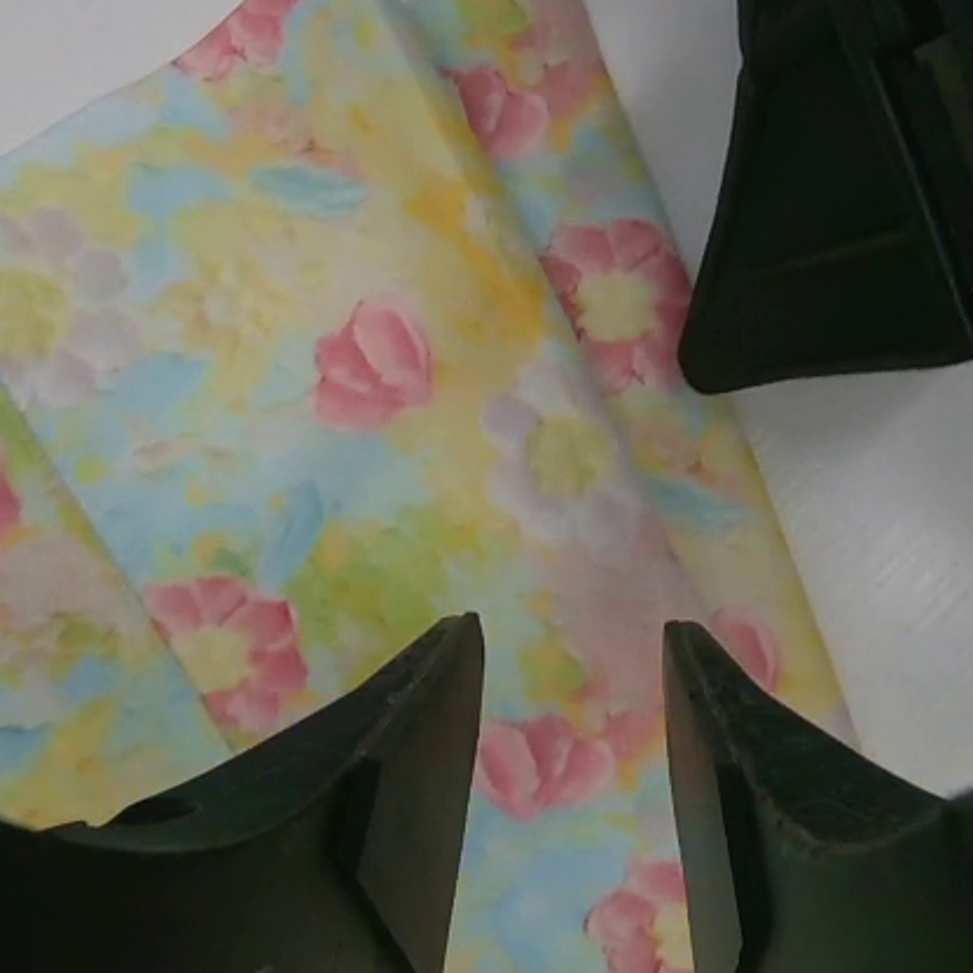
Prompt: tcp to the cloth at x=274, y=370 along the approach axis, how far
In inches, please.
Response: 3.7 inches

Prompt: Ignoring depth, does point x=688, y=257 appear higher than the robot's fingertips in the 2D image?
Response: yes

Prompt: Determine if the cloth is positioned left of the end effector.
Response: yes

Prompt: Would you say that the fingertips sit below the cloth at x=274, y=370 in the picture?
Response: yes

